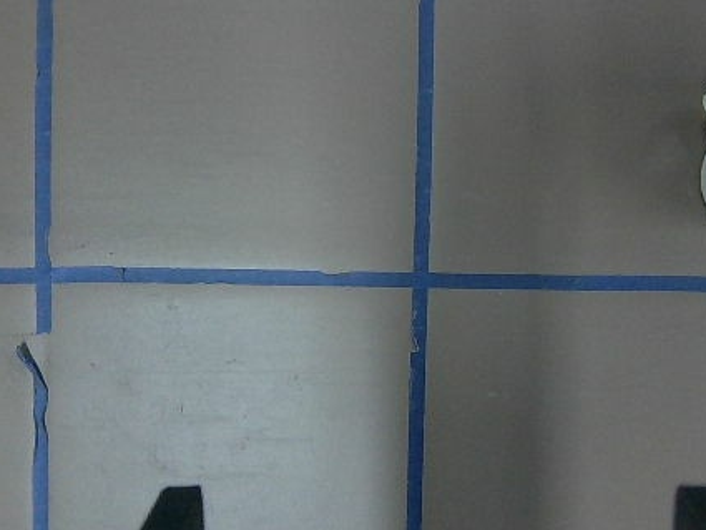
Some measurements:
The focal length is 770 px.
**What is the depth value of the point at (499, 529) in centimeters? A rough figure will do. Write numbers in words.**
fifty-one centimetres

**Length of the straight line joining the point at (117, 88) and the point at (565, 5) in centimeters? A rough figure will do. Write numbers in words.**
twenty-nine centimetres

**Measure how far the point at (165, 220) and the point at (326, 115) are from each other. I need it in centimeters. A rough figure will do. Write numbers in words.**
twelve centimetres

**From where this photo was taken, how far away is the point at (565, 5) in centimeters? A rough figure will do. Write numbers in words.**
forty-eight centimetres

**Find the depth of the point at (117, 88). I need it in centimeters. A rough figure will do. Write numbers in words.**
forty-nine centimetres

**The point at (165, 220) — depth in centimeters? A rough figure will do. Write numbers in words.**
forty-nine centimetres

